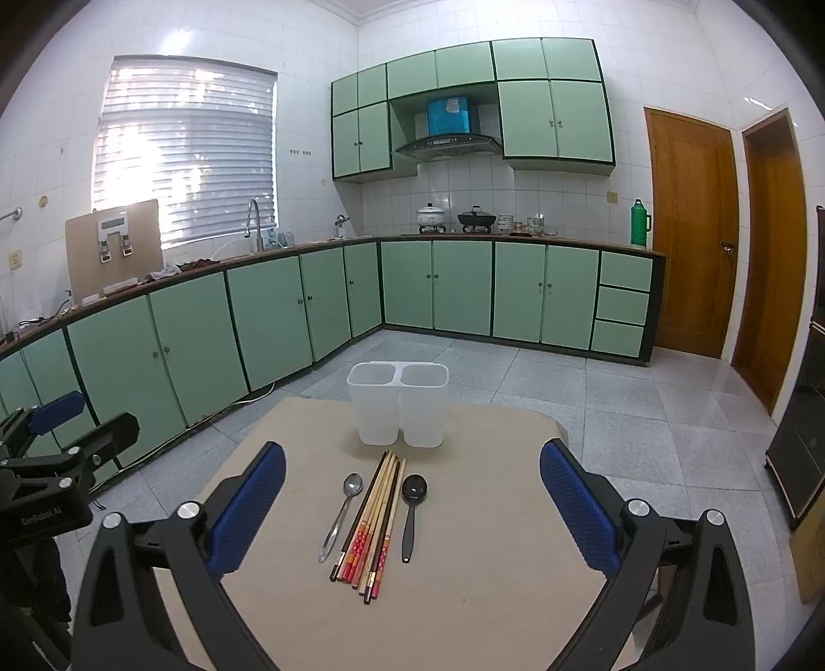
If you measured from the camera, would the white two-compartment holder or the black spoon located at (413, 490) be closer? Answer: the black spoon
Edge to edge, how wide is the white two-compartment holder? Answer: About 14.4 cm across.
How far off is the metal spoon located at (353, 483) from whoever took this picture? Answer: The metal spoon located at (353, 483) sits about 42.3 cm away.
